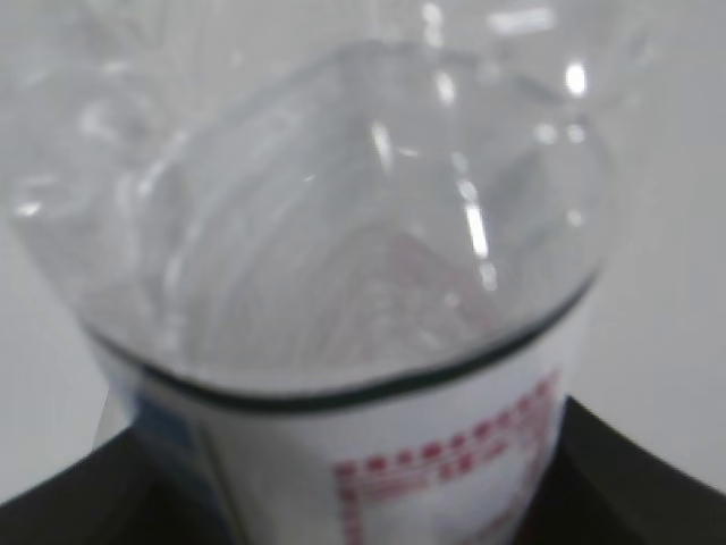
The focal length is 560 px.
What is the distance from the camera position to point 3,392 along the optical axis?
35.1 centimetres

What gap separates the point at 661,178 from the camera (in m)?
0.339

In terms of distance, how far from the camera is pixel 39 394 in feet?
1.255

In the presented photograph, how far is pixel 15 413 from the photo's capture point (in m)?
0.363

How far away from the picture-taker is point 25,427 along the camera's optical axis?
1.223 feet

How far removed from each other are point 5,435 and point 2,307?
8.3 cm

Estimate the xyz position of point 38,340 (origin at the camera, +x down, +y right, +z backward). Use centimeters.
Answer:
(5.9, -22.0, -37.7)

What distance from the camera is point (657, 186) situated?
337mm

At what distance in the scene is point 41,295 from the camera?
1.233 feet

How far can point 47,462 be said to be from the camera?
0.394m

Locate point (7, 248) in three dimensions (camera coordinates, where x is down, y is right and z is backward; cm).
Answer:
(-0.2, -22.0, -34.5)

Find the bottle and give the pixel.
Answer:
(342, 261)
